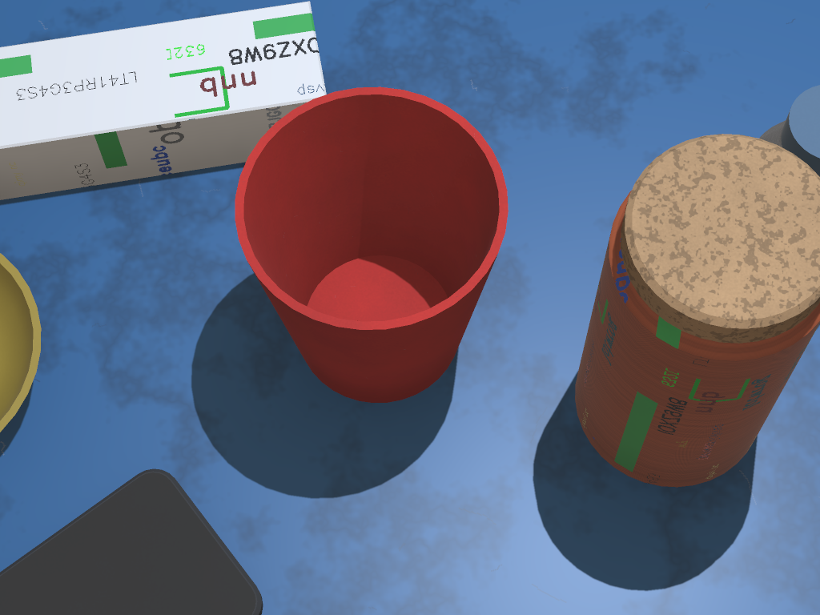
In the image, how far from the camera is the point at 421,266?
64.7cm

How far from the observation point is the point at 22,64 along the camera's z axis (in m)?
0.64

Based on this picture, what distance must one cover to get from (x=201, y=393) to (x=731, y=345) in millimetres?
227

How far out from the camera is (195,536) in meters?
0.60

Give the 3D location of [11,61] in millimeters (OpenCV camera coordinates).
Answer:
(-158, -97, 645)

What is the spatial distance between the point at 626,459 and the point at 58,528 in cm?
21.3

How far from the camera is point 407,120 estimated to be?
57.4cm

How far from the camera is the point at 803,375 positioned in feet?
2.07

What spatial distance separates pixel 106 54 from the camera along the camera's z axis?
2.119 ft

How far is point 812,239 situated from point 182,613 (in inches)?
10.26

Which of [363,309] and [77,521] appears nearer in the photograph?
[77,521]

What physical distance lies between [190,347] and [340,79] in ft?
0.44

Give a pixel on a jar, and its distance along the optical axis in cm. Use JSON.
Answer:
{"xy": [701, 308], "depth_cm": 47.9}

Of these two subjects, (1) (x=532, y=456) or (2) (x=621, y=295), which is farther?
(1) (x=532, y=456)

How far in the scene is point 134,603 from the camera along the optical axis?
23.20 inches

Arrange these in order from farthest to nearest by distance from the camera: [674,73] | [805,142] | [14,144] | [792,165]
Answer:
[674,73]
[14,144]
[805,142]
[792,165]

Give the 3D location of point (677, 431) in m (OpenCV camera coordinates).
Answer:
(0.091, 0.042, 0.554)

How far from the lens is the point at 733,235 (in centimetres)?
48.9
